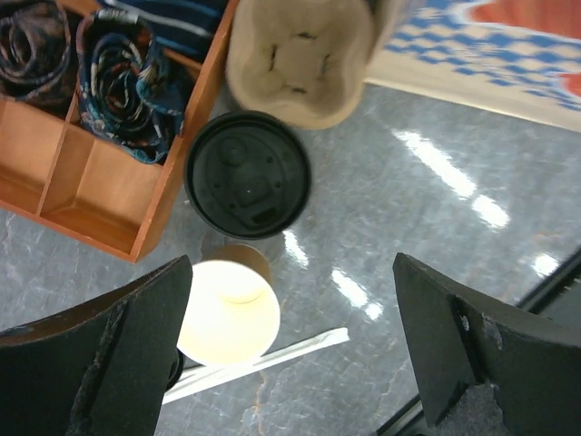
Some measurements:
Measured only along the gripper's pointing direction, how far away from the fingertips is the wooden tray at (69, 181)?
Approximately 14.8 centimeters.
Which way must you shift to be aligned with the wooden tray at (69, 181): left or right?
Left.
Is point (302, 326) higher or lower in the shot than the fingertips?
Lower.
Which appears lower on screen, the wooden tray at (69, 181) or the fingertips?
The fingertips.
